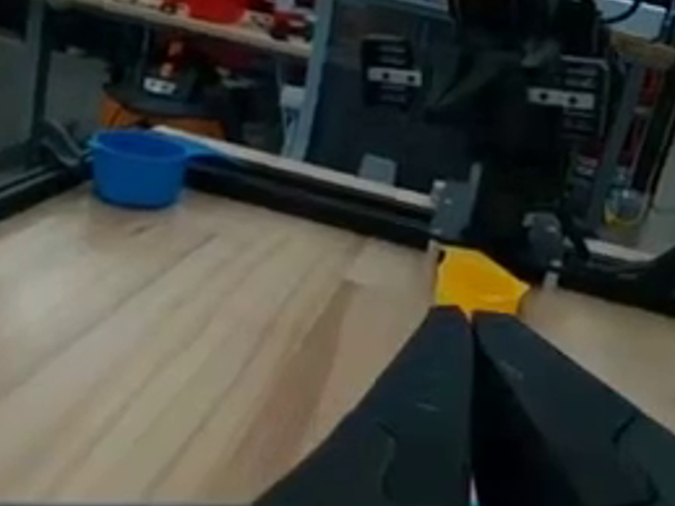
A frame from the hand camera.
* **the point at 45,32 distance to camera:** 318.1 cm
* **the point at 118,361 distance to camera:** 49.3 cm
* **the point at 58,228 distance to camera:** 65.1 cm
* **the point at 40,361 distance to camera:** 47.5 cm
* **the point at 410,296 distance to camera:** 66.8 cm
